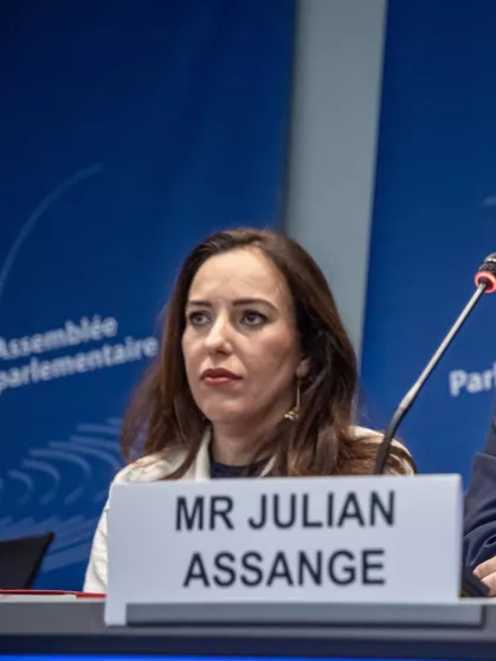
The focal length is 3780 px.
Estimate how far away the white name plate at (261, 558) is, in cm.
276.5
